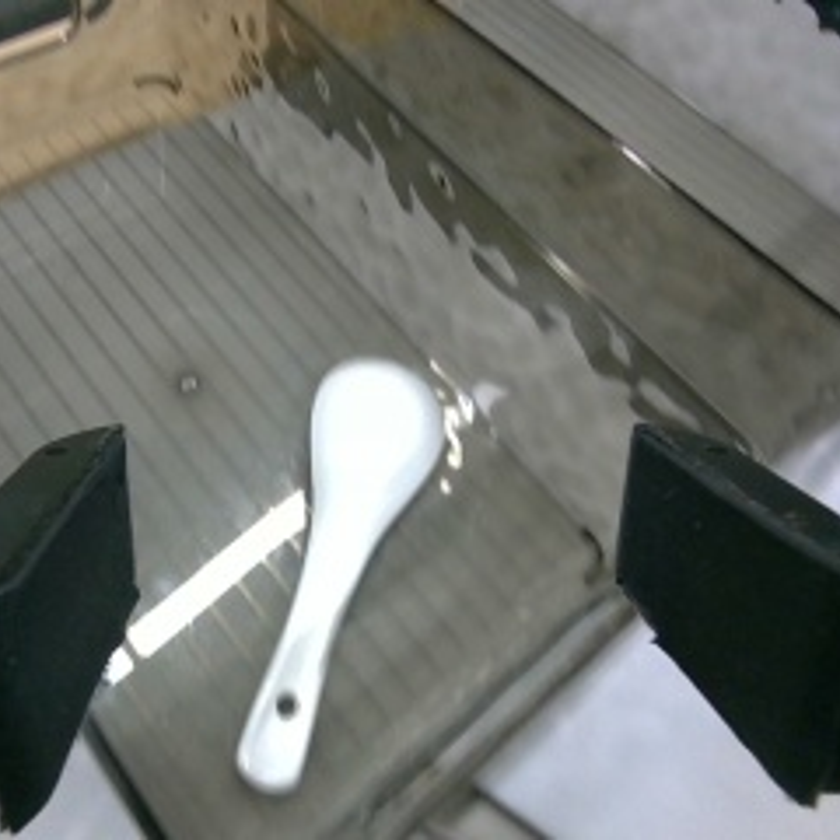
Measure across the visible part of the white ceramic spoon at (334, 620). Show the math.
Actual span ≈ 12.5 cm
Opposite edges: (299, 782), (392, 362)
Span in pixels = √((392 - 299)² + (782 - 362)²) = 430 px
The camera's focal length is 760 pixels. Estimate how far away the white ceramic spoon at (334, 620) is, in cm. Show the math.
Depth = focal length · actual span / span in pixels = 760 · 12.5 / 430 = 22.1 cm
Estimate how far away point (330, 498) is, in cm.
22.4
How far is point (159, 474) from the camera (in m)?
0.233
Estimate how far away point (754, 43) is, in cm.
31.5
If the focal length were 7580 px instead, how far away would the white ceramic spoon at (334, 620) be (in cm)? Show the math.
Depth = focal length · actual span / span in pixels = 7580 · 12.5 / 430 = 220.3 cm
